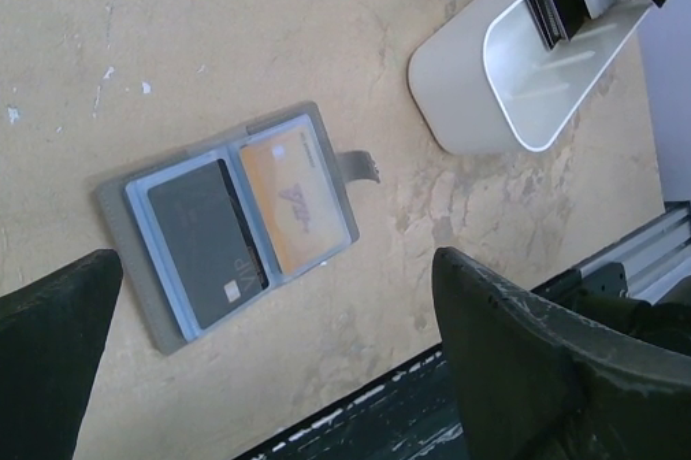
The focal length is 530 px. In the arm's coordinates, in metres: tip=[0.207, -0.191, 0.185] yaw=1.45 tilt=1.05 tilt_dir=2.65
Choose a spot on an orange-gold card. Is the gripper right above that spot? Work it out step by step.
Orange-gold card: pixel (283, 164)
Where the gripper would land: (115, 244)
Gap right in the picture ≈ 0.100 m
Gap up in the picture ≈ 0.049 m
Picture right, in the arm's axes = (cos(yaw), sin(yaw)) = (cos(1.45), sin(1.45)) = (0.121, 0.993)
Picture up, in the arm's axes = (-sin(yaw), cos(yaw)) = (-0.993, 0.121)
Move = gap right × picture right + gap up × picture up = 0.100 × (0.121, 0.993) + 0.049 × (-0.993, 0.121) = (-0.037, 0.105) m
New position = tip + move = (0.207, -0.191) + (-0.037, 0.105) = (0.170, -0.086) m
Distance to move = √((-0.037)² + 0.105²) = 0.111 m
Lined up (within 0.02 m)? 0.111 ≥ 0.02, so no
